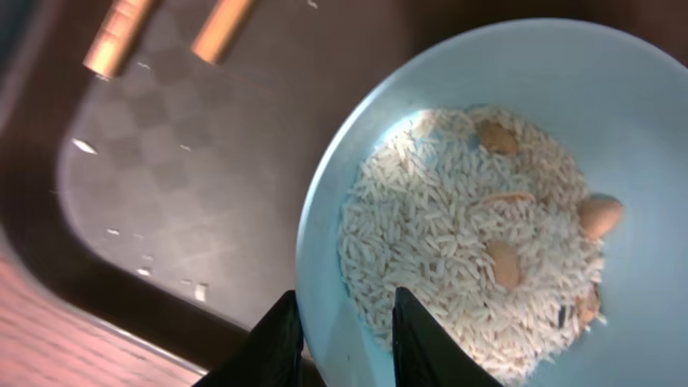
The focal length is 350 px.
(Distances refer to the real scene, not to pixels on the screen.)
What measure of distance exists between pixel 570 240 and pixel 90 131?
0.175 m

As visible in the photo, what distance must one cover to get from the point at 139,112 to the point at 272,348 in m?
0.100

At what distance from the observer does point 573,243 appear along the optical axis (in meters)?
0.123

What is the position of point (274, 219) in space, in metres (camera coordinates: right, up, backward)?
(-0.025, -0.010, -0.132)

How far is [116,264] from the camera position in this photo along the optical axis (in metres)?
0.129

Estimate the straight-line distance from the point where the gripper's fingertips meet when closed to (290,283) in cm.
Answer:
4.5

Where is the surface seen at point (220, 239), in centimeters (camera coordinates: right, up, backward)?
(-4.5, -1.8, -13.1)

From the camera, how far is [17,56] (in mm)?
110

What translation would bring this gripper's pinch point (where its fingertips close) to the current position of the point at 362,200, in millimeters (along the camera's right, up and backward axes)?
(8, 32, -23)

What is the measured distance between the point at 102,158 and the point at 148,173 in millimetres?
17

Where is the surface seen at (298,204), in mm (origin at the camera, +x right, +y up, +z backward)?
(-16, -5, -132)

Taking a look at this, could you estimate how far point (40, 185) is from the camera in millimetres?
124

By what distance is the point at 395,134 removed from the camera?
0.381 ft

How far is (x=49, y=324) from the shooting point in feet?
0.431

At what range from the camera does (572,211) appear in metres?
0.123

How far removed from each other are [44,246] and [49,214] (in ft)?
0.039

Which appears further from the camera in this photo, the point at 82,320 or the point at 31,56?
the point at 82,320

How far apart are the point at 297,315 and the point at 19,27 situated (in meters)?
0.124

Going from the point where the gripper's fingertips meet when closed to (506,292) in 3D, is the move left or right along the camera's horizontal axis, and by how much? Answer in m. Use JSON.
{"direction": "right", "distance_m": 0.058}

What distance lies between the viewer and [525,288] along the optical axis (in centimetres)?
12.1

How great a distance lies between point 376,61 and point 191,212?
88mm

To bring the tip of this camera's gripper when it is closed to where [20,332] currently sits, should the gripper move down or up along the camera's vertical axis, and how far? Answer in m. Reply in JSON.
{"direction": "down", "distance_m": 0.018}

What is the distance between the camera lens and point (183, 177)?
0.127 meters
